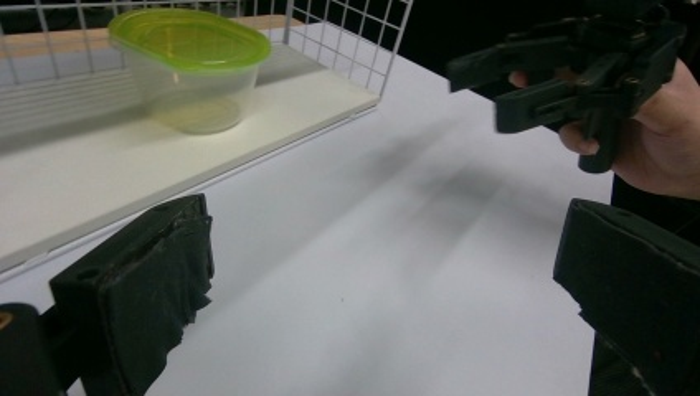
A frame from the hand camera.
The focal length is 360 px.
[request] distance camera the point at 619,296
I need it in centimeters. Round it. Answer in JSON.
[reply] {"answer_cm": 7}
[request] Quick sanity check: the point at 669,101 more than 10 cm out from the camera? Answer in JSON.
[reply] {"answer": true}
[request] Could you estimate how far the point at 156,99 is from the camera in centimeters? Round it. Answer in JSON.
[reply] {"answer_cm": 26}
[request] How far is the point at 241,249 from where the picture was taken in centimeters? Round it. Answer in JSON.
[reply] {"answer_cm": 22}
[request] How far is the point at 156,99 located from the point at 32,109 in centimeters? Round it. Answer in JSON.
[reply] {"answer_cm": 8}
